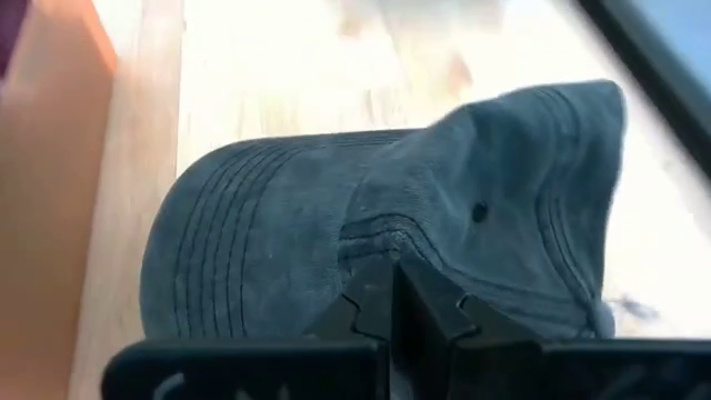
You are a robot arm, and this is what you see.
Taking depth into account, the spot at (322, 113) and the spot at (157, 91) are 10.6 cm apart.
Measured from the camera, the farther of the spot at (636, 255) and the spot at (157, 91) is the spot at (157, 91).
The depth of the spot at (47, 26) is 16.5 cm.
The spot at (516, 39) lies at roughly 27.4 cm from the camera.
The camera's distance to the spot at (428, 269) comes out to 9.1 cm.
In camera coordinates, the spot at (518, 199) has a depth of 15.5 cm.
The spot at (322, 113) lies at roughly 22.6 cm from the camera.
